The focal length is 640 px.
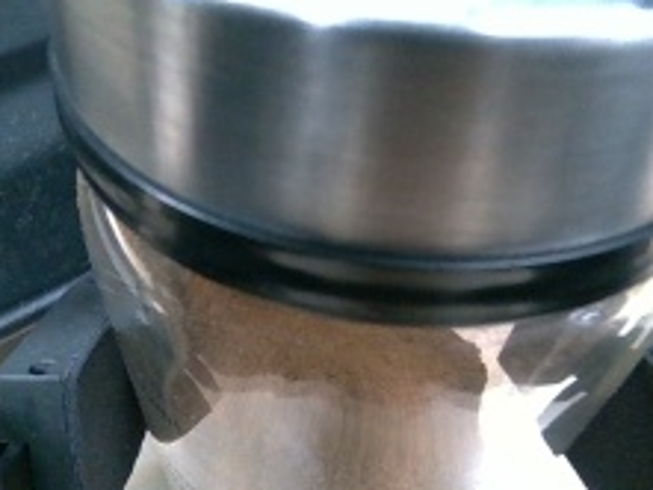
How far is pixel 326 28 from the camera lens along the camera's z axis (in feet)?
0.13

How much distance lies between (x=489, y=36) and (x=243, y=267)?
0.080 ft

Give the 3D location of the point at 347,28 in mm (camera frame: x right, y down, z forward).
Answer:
(1, -13, 39)

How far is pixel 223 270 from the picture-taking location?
0.05 metres

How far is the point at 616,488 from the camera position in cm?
8.4

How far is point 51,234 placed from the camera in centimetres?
16.4

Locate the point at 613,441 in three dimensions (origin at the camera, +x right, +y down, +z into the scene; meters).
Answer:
(0.037, 0.026, 0.085)

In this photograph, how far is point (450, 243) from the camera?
0.157 feet

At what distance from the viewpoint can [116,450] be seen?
3.20 inches

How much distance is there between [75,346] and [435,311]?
4.6cm

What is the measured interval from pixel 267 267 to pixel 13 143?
0.17 meters

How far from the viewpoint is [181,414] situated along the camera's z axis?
70 mm

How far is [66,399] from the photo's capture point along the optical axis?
0.07m

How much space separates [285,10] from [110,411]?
59 mm

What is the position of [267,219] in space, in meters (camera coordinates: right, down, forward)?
(-0.005, -0.002, 0.048)

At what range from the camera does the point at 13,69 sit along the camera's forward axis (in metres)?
0.21
